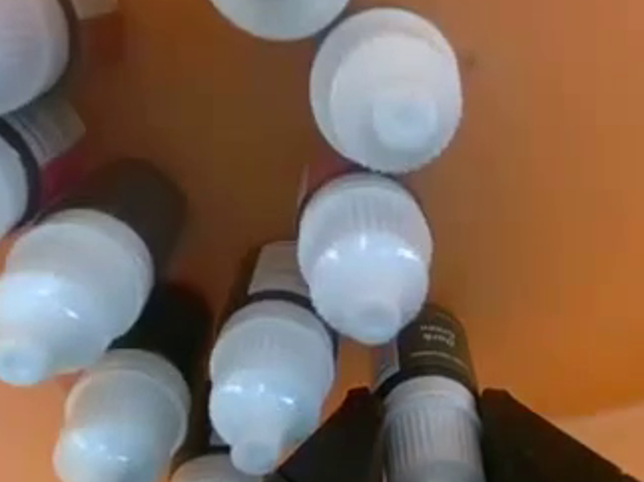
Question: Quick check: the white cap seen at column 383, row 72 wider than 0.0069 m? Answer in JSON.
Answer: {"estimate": true}

